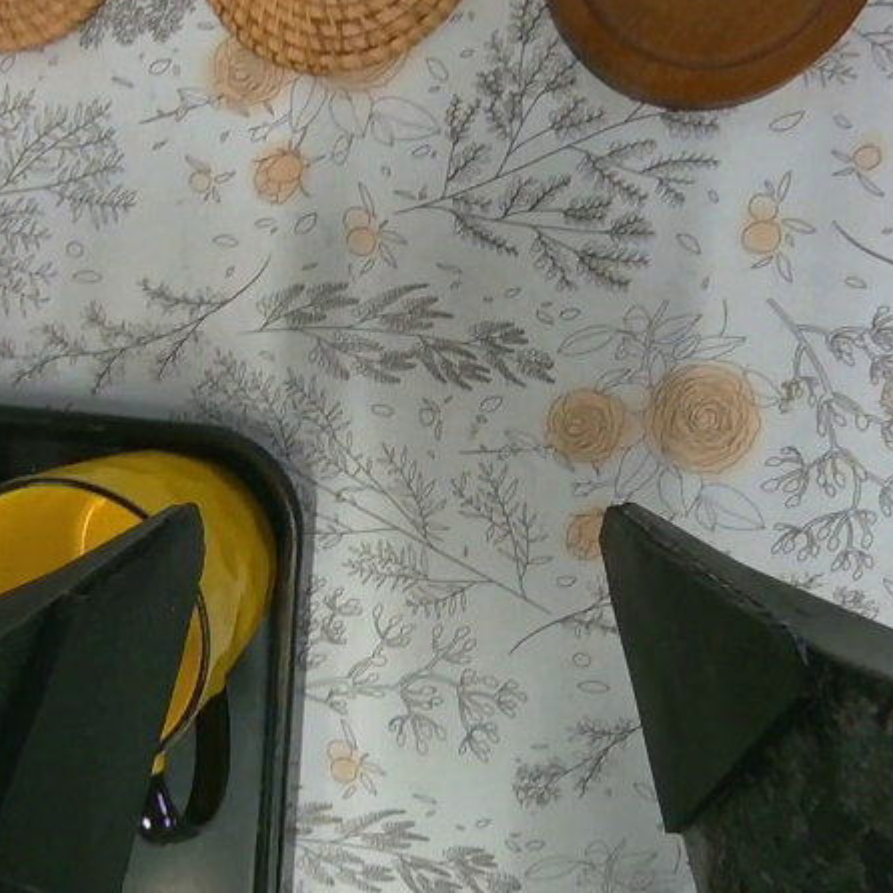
* **the wooden coaster seen at <689, 21> lateral side:** right
* **the woven coaster seen at <321, 3> lateral offset:** 3 cm left
* **left/right shift for the yellow cup:** 10 cm left
